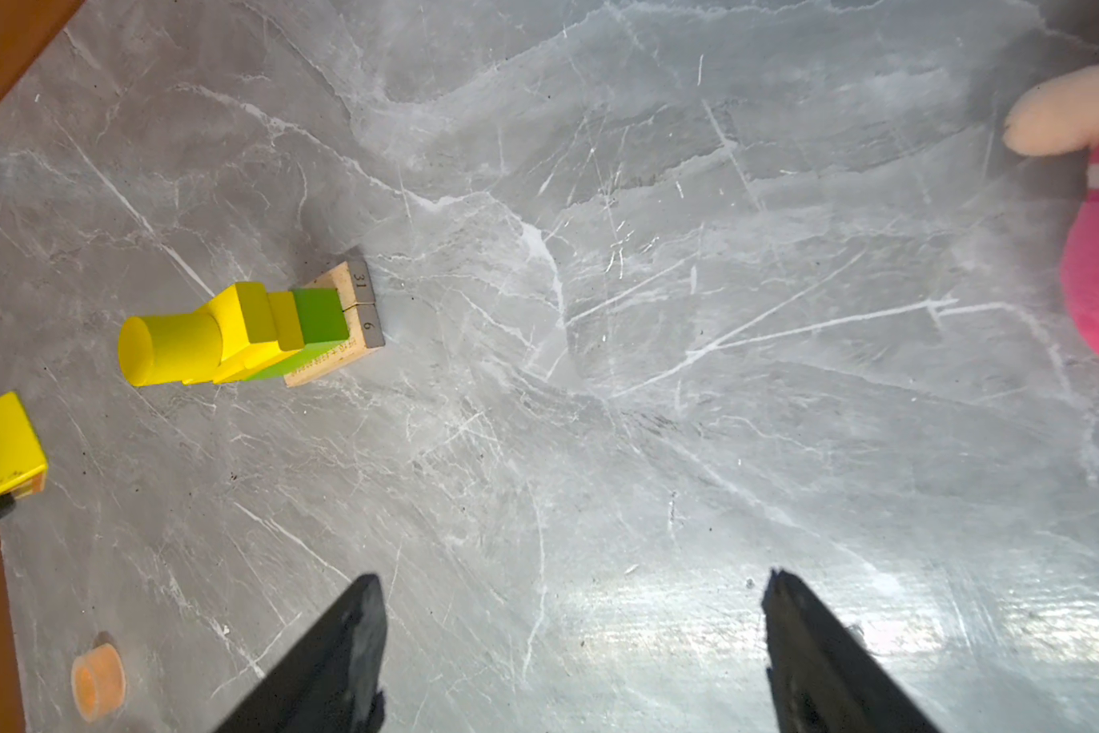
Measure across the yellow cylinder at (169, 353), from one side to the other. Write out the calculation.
Real size ≈ 2.9 cm
Edge pixels: (167, 315), (172, 381)
Size in the image = √((172 - 167)² + (381 - 315)²) = 66 px
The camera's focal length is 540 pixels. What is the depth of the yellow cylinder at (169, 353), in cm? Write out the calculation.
Distance from the camera = focal length · real size / size in the image = 540 · 2.9 / 66 = 23.7 cm
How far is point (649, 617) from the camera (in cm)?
24.6
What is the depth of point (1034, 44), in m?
0.18
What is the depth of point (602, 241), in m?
0.25
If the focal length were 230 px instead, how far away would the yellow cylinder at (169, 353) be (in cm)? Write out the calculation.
Distance from the camera = focal length · real size / size in the image = 230 · 2.9 / 66 = 10.1 cm
